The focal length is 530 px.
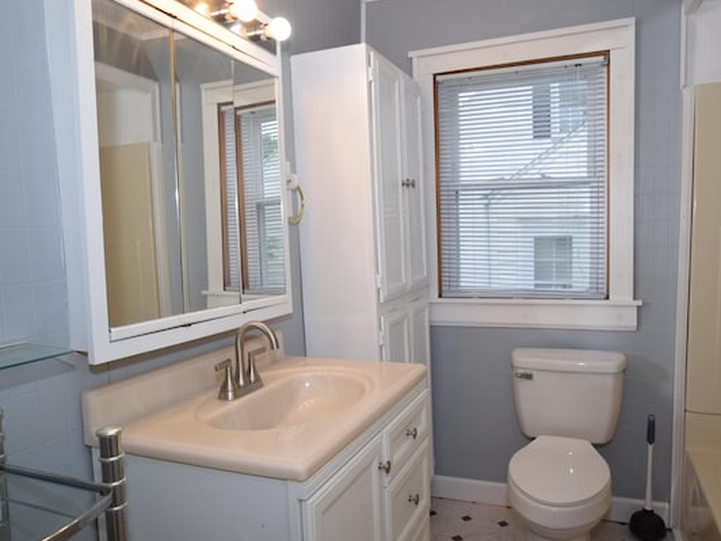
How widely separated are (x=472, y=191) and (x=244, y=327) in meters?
1.38

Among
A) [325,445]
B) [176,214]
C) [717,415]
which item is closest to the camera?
[325,445]

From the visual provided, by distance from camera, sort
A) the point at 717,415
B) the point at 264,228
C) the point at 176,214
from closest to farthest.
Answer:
the point at 176,214 → the point at 264,228 → the point at 717,415

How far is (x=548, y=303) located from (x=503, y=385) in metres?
0.44

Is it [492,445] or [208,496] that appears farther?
[492,445]

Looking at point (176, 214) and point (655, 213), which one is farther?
point (655, 213)

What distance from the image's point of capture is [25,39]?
110 centimetres

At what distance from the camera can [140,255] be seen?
1.31 meters

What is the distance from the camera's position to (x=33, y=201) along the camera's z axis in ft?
3.65

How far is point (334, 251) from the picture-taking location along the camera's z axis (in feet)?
6.44

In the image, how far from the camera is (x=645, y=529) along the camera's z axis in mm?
2141

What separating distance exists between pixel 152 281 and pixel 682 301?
6.57ft

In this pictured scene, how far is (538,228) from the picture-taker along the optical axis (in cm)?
236

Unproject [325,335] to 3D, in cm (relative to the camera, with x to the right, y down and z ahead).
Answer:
(-13, 24, 202)

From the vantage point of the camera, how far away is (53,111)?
1143 millimetres

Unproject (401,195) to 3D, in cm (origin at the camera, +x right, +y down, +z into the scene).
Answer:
(17, -30, 215)

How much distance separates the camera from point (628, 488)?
7.54 feet

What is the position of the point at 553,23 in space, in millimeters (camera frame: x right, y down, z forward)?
(831, -1061, 2245)

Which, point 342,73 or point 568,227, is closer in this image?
point 342,73

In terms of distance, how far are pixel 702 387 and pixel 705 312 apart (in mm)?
311

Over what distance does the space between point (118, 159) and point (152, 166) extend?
0.39ft

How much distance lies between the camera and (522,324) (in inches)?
93.9

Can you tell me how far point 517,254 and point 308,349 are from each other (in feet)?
3.42
